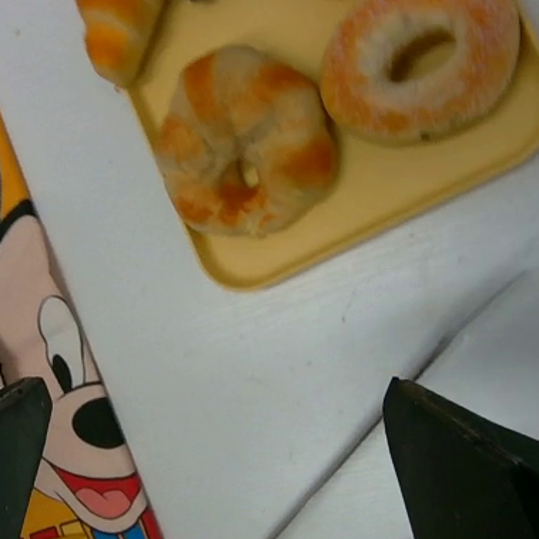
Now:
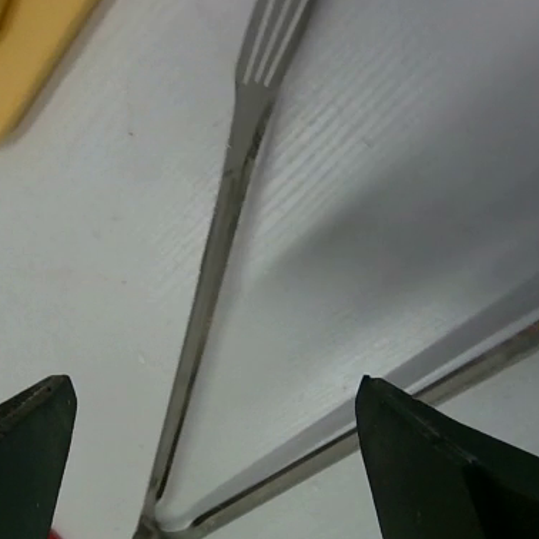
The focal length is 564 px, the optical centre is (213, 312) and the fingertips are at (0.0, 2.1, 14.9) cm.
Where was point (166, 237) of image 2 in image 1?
[339, 389]
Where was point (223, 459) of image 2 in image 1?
out of view
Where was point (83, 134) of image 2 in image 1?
[310, 307]
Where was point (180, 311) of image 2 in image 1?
[331, 439]
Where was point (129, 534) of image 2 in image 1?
out of view
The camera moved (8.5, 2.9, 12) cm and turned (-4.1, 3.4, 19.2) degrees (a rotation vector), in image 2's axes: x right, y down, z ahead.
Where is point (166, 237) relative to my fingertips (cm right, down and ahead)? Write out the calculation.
Same point in image 1: (339, 389)
Lens distortion: small
Corrected for the turn = (339, 389) rotated by (4.1, -3.4, -19.2) degrees = (316, 309)
Parallax in x = 316 - 166 = 150 px
Pixels from centre = 316 - 213 = 103 px
Depth = (focal length · move right - pixels from centre · move ahead) / parallax = (564 · 8.5 - 103 · 12) / 150 = (4794 - 1236) / 150 = 3558 / 150 = 23.7 cm
Right of the camera = (x - centre x) · depth / focal length = (166 - 213) · 23.7 / 564 = -2.0 cm
Down from the camera = (y - centre y) · depth / focal length = (237 - 312) · 23.7 / 564 = -3.2 cm
From the fingertips = (right, down, depth) - fingertips = (-2.0, -3.2, 23.7) - (0.0, 2.1, 14.9) = (-2.0, -5.3, 8.8) cm
Between the fingers? no
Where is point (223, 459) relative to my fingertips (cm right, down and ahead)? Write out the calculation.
Same point in image 1: out of view, so can't triangulate
Depth by eye ≈ 25.9 cm
Right of the camera = (x - centre x) · depth / focal length = (223 - 213) · 25.9 / 564 = 0.5 cm
Down from the camera = (y - centre y) · depth / focal length = (459 - 312) · 25.9 / 564 = 6.8 cm
From the fingertips = (right, down, depth) - fingertips = (0.5, 6.8, 25.9) - (0.0, 2.1, 14.9) = (0.5, 4.7, 11.0) cm
Between the fingers? no
